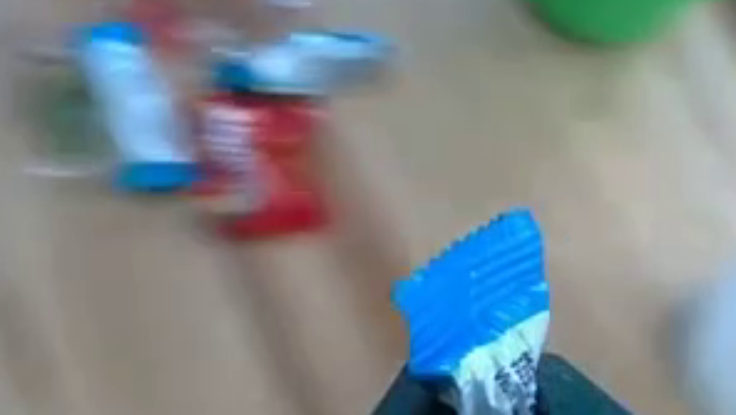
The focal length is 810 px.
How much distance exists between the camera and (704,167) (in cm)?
48.2

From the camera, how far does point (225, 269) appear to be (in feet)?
1.277

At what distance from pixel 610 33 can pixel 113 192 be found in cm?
29.9

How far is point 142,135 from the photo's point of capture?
393 mm

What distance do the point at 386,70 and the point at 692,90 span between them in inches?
7.96

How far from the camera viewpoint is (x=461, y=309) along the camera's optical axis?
0.094 m

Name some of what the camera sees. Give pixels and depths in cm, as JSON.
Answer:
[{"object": "blue-and-white candy", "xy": [478, 311], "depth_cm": 9.4}]

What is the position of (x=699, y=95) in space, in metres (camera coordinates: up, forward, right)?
(0.072, 0.508, 0.214)

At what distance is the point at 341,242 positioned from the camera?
1.340 ft

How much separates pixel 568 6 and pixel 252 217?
0.750 ft

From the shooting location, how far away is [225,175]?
39.9cm

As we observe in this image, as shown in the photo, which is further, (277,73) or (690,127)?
(690,127)

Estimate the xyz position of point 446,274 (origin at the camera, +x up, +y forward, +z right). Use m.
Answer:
(-0.008, 0.098, 0.010)

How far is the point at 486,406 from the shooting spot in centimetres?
8.7

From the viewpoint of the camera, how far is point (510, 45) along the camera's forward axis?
49.2 cm

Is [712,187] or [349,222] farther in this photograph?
[712,187]

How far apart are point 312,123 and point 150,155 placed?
0.289 ft

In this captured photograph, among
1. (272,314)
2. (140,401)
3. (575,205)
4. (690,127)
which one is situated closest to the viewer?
(140,401)
